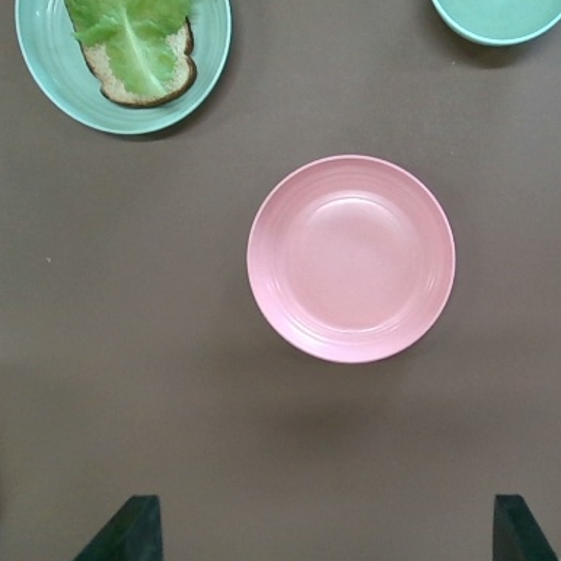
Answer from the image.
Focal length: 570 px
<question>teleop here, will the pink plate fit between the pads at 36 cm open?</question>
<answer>Yes</answer>
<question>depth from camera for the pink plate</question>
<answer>55.8 cm</answer>
